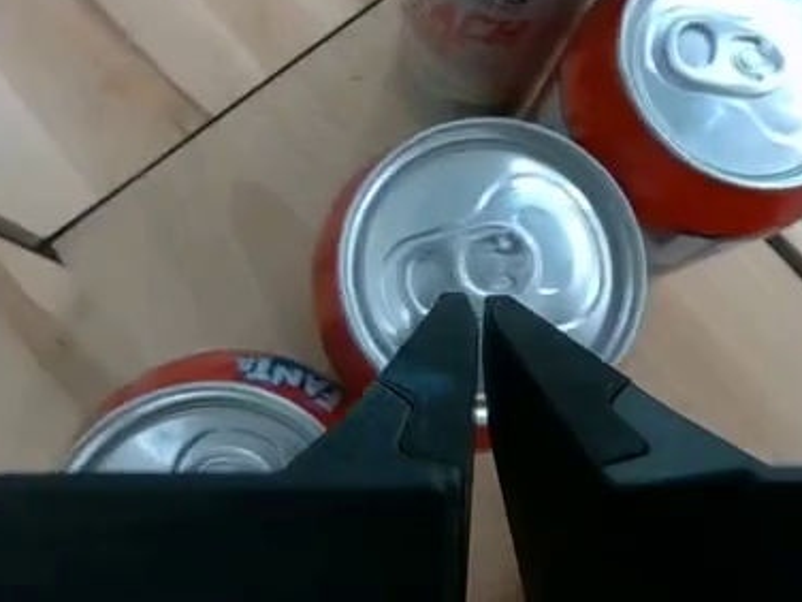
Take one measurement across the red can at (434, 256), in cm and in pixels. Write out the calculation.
True size: about 5.9 cm
Opposite edges: (314, 276), (636, 225)
Apparent size = sqrt((636 - 314)^2 + (276 - 225)^2) = 326 px
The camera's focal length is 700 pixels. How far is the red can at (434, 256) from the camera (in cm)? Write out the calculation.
Distance from the camera = focal length * true size / apparent size = 700 * 5.9 / 326 = 12.7 cm
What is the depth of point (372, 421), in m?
0.066
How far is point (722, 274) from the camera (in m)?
0.251
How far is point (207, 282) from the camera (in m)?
0.236
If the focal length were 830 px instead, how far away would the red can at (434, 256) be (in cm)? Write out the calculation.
Distance from the camera = focal length * true size / apparent size = 830 * 5.9 / 326 = 15.0 cm
